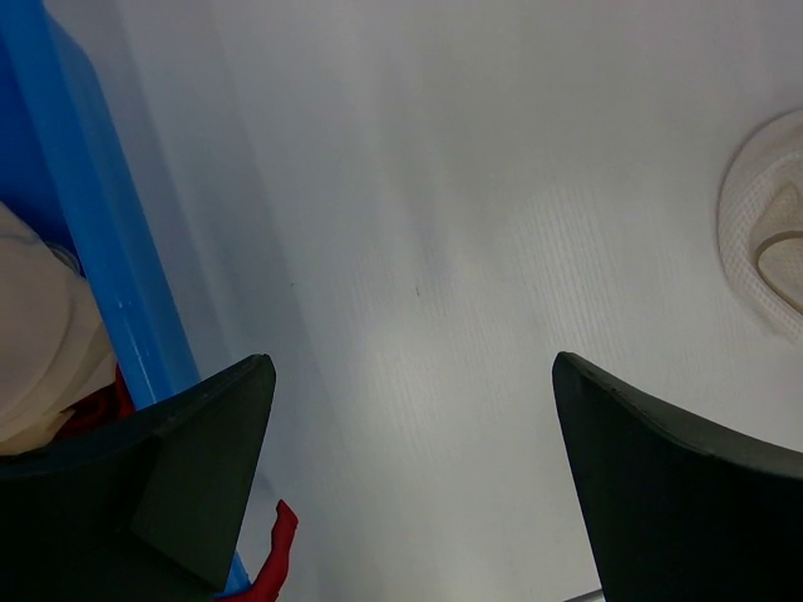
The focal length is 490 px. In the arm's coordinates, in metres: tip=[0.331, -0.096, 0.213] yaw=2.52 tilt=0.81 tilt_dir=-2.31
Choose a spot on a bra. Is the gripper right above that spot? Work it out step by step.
Bra: pixel (38, 326)
Spot straight below the gripper: (381, 310)
Error right in the picture: about -0.196 m
Error up in the picture: about -0.003 m
Picture right, in the arm's axes = (cos(yaw), sin(yaw)) = (cos(2.52), sin(2.52)) = (-0.813, 0.582)
Picture up, in the arm's axes = (-sin(yaw), cos(yaw)) = (-0.582, -0.813)
Move = error right * picture right + error up * picture up = -0.196 * (-0.813, 0.582) + (-0.003) * (-0.582, -0.813) = (0.161, -0.112) m
New position = tip + move = (0.331, -0.096) + (0.161, -0.112) = (0.492, -0.208) m
Length of the move = sqrt(0.161^2 + (-0.112)^2) = 0.196 m
Lined up (within 0.02 m)? 0.196 >= 0.02, so no
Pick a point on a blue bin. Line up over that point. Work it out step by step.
Blue bin: pixel (119, 277)
Spot straight below the gripper: (381, 310)
Error right in the picture: about -0.117 m
Error up in the picture: about 0.026 m
Picture right, in the arm's axes = (cos(yaw), sin(yaw)) = (cos(2.52), sin(2.52)) = (-0.813, 0.582)
Picture up, in the arm's axes = (-sin(yaw), cos(yaw)) = (-0.582, -0.813)
Move = error right * picture right + error up * picture up = -0.117 * (-0.813, 0.582) + 0.026 * (-0.582, -0.813) = (0.080, -0.089) m
New position = tip + move = (0.331, -0.096) + (0.080, -0.089) = (0.411, -0.185) m
Length of the move = sqrt(0.080^2 + (-0.089)^2) = 0.120 m
Lined up to begin with (within 0.02 m)? 0.120 >= 0.02, so no
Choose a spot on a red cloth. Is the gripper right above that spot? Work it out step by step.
Red cloth: pixel (279, 533)
Spot straight below the gripper: (381, 310)
Error right in the picture: about -0.064 m
Error up in the picture: about -0.124 m
Picture right, in the arm's axes = (cos(yaw), sin(yaw)) = (cos(2.52), sin(2.52)) = (-0.813, 0.582)
Picture up, in the arm's axes = (-sin(yaw), cos(yaw)) = (-0.582, -0.813)
Move = error right * picture right + error up * picture up = -0.064 * (-0.813, 0.582) + (-0.124) * (-0.582, -0.813) = (0.124, 0.064) m
New position = tip + move = (0.331, -0.096) + (0.124, 0.064) = (0.455, -0.032) m
Length of the move = sqrt(0.124^2 + 0.064^2) = 0.140 m
Lined up (within 0.02 m)? 0.140 >= 0.02, so no
